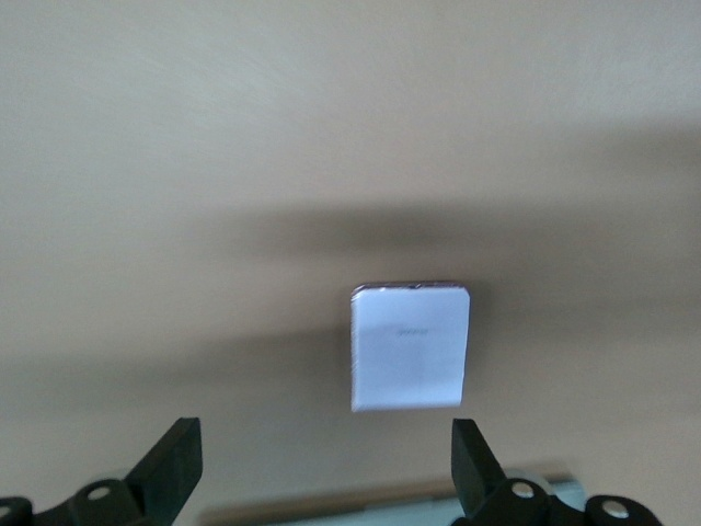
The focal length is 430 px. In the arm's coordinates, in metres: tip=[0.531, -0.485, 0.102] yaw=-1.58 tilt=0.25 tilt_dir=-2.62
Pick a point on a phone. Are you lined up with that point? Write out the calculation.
Phone: at (410, 328)
Spot straight below the gripper: (314, 313)
Error right in the picture ≈ 0.057 m
Error up in the picture ≈ -0.005 m
Picture right, in the arm's axes = (cos(yaw), sin(yaw)) = (cos(-1.58), sin(-1.58)) = (-0.009, -1.000)
Picture up, in the arm's axes = (-sin(yaw), cos(yaw)) = (1.000, -0.009)
Move = error right * picture right + error up * picture up = 0.057 * (-0.009, -1.000) + (-0.005) * (1.000, -0.009) = (-0.006, -0.057) m
New position = tip + move = (0.531, -0.485) + (-0.006, -0.057) = (0.525, -0.542) m
Length of the move = sqrt((-0.006)^2 + (-0.057)^2) = 0.057 m
Lined up (within 0.02 m)? 0.057 >= 0.02, so no
